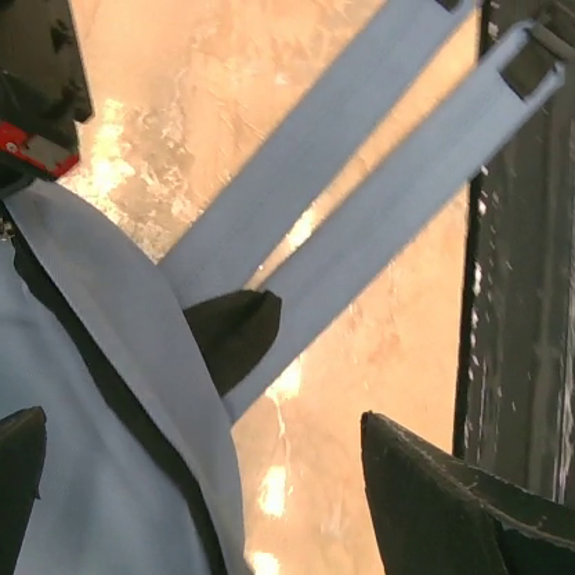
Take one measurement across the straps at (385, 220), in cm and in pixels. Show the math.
Actual size ≈ 4.4 cm
Edges: (355, 190), (408, 242)
Size in the image = √((408 - 355)² + (242 - 190)²) = 74 px
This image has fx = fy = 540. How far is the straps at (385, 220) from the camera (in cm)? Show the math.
Distance from the camera = focal length · actual size / size in the image = 540 · 4.4 / 74 = 32.1 cm
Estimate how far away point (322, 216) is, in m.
0.316
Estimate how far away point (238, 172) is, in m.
0.311
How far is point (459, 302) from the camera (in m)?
0.324
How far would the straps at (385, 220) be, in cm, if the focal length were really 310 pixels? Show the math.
Distance from the camera = focal length · actual size / size in the image = 310 · 4.4 / 74 = 18.4 cm
